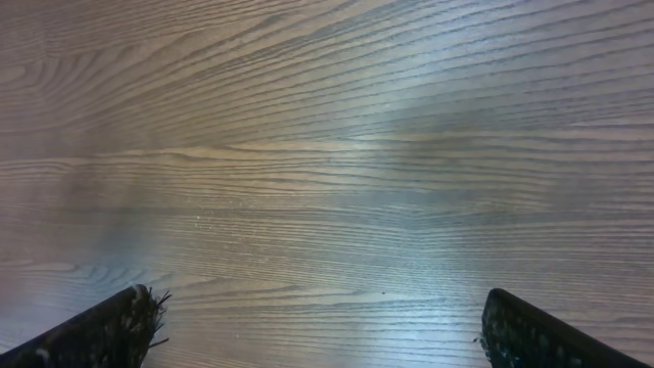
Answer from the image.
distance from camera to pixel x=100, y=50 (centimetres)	38.4
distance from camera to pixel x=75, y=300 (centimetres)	51.7
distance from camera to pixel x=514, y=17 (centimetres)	25.3
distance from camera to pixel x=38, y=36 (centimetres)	40.9
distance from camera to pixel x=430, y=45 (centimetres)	27.6
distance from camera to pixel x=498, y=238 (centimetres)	29.6
